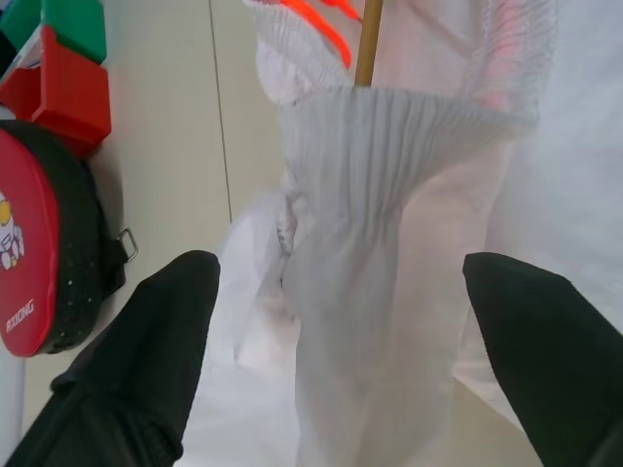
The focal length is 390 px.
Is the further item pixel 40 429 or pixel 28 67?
pixel 28 67

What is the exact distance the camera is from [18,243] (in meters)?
0.352

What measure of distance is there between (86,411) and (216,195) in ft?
0.928

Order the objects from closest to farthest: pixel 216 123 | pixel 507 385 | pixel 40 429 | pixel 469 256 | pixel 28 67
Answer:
pixel 40 429
pixel 507 385
pixel 469 256
pixel 216 123
pixel 28 67

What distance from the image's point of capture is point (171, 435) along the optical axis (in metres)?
0.067

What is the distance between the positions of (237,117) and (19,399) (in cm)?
45.7

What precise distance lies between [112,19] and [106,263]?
1.079 feet

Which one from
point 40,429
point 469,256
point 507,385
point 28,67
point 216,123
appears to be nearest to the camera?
point 40,429

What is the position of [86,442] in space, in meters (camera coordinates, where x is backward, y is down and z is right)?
(-0.058, 0.032, -0.034)

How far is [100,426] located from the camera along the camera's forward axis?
60 mm

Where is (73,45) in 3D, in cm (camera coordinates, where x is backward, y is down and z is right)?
(-45.4, -22.9, -28.5)

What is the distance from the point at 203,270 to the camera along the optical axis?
3.57 inches

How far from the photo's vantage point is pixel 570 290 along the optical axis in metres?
0.073

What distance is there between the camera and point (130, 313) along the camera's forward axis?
66 mm

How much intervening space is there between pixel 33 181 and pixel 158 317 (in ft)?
1.132

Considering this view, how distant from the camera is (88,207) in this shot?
36.1cm

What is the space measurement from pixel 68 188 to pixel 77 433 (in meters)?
0.349

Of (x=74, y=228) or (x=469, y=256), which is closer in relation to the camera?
(x=469, y=256)

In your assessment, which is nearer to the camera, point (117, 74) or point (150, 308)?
point (150, 308)

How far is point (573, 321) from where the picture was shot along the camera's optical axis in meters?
0.066

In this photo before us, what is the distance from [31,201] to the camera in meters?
0.335

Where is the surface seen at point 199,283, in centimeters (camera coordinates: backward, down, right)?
(-8.6, 1.1, -2.5)
